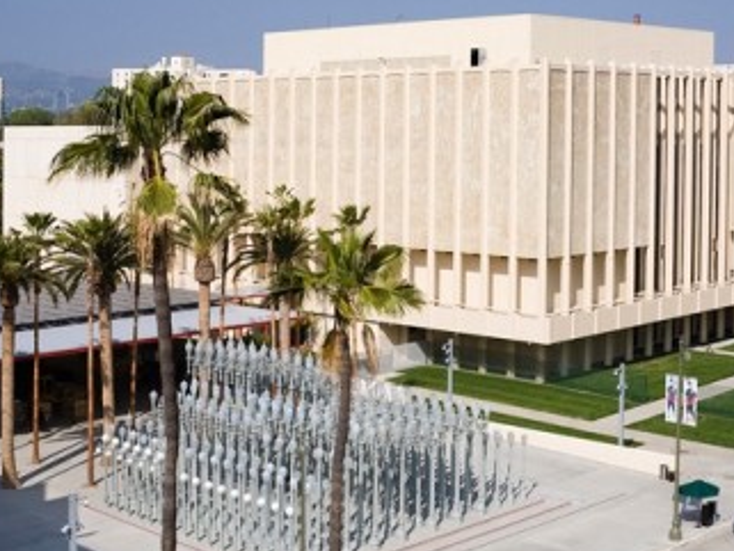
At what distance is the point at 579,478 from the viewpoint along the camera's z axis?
5386 cm

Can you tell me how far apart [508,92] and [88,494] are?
104 ft

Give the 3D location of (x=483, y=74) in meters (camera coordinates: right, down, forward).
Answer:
(6.34, -10.93, 71.09)

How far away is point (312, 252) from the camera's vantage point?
226 feet

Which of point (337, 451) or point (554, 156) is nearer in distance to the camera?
point (337, 451)

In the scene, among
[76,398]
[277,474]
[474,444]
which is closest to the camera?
[277,474]

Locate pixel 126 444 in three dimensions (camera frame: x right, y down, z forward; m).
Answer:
(-8.80, 6.20, 48.81)

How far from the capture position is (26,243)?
50.3 m

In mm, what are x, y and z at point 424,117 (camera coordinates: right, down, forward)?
(3258, -8977, 74618)

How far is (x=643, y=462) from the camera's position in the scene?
5461 centimetres

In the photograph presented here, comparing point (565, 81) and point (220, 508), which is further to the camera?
point (565, 81)

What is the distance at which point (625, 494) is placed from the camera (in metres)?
51.5

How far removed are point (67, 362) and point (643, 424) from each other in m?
30.9

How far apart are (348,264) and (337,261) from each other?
0.79ft

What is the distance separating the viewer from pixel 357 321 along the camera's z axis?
2710 cm

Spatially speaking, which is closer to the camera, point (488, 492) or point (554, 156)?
point (488, 492)

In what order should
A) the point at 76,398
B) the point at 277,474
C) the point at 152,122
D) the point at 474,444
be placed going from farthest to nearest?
the point at 76,398
the point at 474,444
the point at 277,474
the point at 152,122

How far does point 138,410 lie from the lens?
6677 cm

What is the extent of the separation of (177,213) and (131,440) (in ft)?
78.8

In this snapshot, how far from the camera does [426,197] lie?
245 feet

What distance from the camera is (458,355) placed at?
254ft

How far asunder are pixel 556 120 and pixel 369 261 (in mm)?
44106

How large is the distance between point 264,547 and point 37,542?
8.17 metres
